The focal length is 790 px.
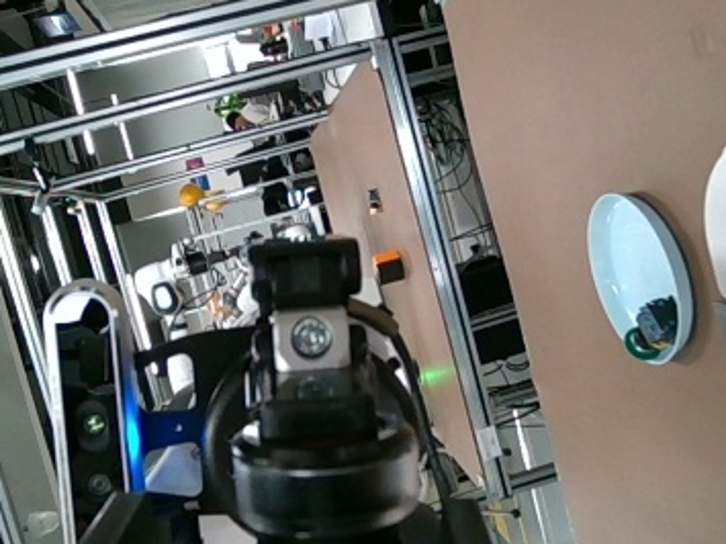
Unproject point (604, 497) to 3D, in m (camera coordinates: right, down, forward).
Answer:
(0.358, 0.336, 1.187)

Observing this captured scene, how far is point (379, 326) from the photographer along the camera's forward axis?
0.284m

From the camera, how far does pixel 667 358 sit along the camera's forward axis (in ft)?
2.554

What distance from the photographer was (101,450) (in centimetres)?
29.7

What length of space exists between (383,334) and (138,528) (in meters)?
0.151

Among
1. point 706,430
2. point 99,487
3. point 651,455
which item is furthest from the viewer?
point 651,455

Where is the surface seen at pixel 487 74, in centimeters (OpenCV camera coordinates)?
(18.9, -29.9, 119.4)

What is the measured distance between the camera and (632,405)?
3.238 ft

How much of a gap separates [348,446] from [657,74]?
0.649 meters

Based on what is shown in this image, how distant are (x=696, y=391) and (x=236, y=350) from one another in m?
0.643

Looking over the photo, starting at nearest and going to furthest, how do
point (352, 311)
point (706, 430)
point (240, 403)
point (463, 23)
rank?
point (352, 311), point (240, 403), point (706, 430), point (463, 23)

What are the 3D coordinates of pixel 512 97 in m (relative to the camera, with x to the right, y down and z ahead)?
(0.212, -0.248, 1.120)

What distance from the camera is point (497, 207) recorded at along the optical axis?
1.327m

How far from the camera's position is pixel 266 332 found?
0.206 m

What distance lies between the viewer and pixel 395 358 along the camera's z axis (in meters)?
0.307

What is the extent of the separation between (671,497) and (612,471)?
17.6 cm

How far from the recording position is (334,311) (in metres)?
0.199

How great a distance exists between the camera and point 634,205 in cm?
78.4

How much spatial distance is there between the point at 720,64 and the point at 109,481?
1.830 ft

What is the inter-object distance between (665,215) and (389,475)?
0.678 metres

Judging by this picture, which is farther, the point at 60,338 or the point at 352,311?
the point at 60,338

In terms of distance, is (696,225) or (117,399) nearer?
(117,399)

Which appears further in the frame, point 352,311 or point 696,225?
point 696,225
